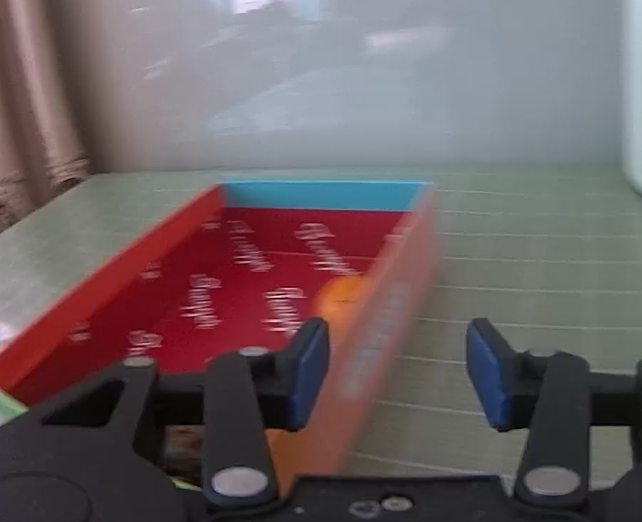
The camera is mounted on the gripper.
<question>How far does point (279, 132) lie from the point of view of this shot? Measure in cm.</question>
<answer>59.7 centimetres.</answer>
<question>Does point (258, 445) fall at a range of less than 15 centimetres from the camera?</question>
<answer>Yes.</answer>
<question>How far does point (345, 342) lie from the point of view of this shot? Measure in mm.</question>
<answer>209 millimetres.</answer>
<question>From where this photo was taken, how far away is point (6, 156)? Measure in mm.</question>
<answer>679 millimetres.</answer>
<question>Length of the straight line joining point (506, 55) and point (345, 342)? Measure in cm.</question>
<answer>35.7 centimetres.</answer>
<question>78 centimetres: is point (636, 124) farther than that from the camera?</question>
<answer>No.</answer>
